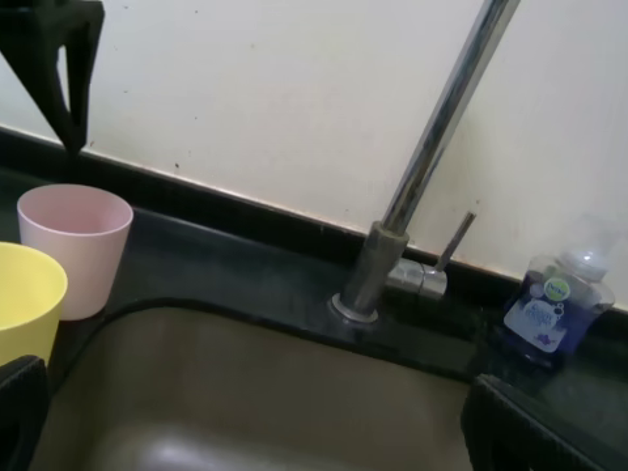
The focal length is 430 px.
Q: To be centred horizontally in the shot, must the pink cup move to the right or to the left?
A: right
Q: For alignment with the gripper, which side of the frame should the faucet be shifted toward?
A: left
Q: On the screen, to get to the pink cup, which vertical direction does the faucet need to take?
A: down
